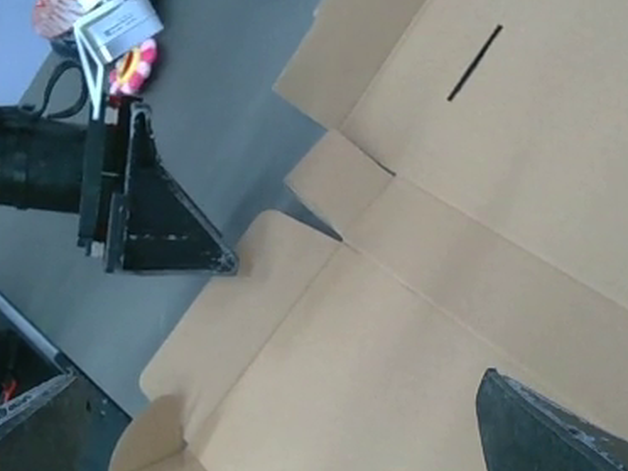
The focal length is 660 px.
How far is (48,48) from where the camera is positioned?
0.809m

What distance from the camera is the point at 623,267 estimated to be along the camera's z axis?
362 mm

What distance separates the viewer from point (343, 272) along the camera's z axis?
450 mm

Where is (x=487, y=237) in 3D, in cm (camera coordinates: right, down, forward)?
(10.6, 0.2, 41.0)

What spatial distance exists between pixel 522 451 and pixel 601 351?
0.256m

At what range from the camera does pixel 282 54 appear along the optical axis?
22.60 inches

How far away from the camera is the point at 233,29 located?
0.622 m

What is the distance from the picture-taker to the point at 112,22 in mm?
386

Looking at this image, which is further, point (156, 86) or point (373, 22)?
point (156, 86)

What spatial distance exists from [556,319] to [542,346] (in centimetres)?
1.7

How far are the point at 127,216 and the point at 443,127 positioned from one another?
0.721 ft

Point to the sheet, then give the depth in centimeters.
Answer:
(519, 260), 39.2 centimeters

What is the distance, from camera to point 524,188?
0.412 metres

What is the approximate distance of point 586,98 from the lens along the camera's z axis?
41.7 cm

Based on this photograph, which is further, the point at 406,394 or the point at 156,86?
the point at 156,86

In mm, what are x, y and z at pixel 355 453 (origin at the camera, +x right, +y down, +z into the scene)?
(25, 132, 391)

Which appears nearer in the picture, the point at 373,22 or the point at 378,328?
the point at 378,328

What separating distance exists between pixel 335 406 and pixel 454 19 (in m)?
0.290
